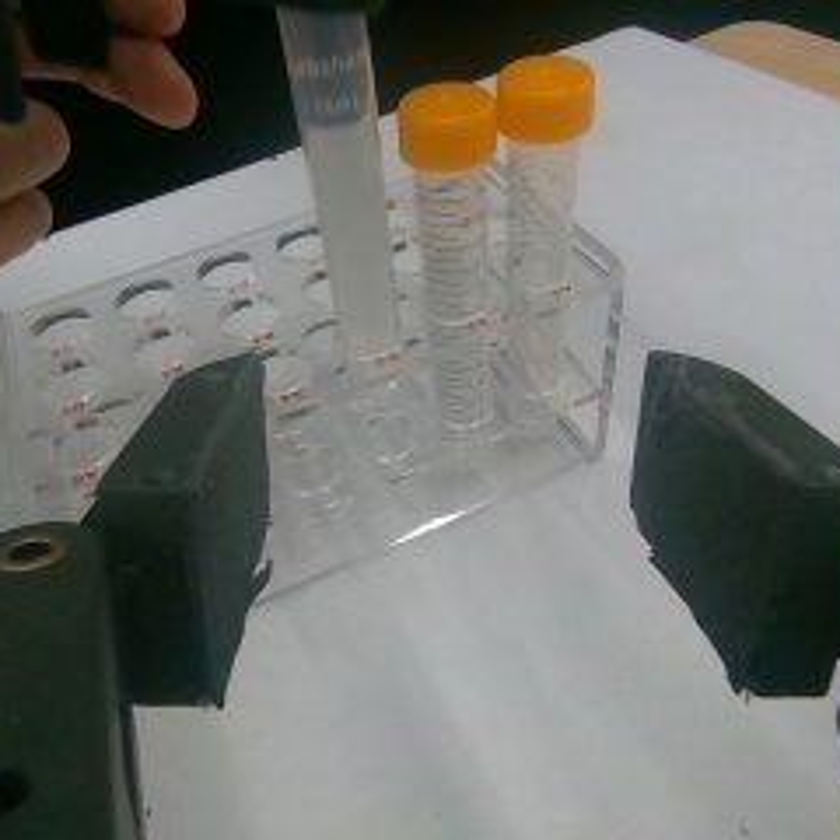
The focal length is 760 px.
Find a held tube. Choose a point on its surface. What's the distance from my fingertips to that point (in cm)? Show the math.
Where the fingertips would meet: pixel (458, 464), depth ≈ 11.2 cm
Held tube: pixel (348, 194), depth ≈ 16.1 cm
Forward = object depth - fingertip depth = 16.1 - 11.2 = 4.9 cm
Right of the fingertips ≈ -1.9 cm
Down from the fingertips ≈ -5.4 cm
Total distance = sqrt(forward^2 + right^2 + down^2) = sqrt(4.9^2 + (-1.9)^2 + (-5.4)^2) = 7.5 cm
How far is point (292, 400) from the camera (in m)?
0.179
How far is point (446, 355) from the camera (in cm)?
19.2
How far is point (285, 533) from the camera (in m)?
0.210
